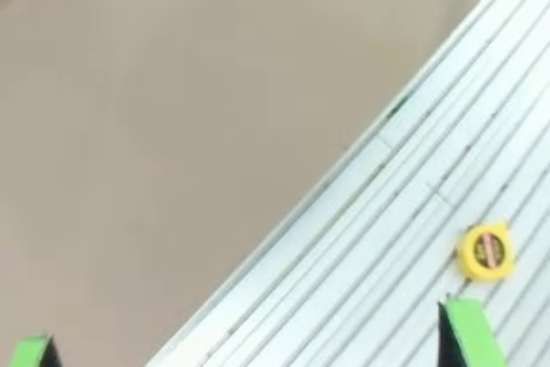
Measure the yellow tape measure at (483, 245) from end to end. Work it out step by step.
True size ≈ 6.0 cm
Opposite edges: (482, 223), (487, 280)
Size in pixels = √((487 − 482)² + (280 − 223)²) = 57 px
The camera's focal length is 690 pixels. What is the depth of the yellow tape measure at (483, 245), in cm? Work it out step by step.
Depth = focal length × true size ÷ size in pixels = 690 × 6.0 ÷ 57 = 72.6 cm
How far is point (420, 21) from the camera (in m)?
0.622
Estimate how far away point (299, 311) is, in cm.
65.3
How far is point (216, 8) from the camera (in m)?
0.586
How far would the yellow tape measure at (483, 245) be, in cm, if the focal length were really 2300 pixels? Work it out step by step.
Depth = focal length × true size ÷ size in pixels = 2300 × 6.0 ÷ 57 = 242.1 cm
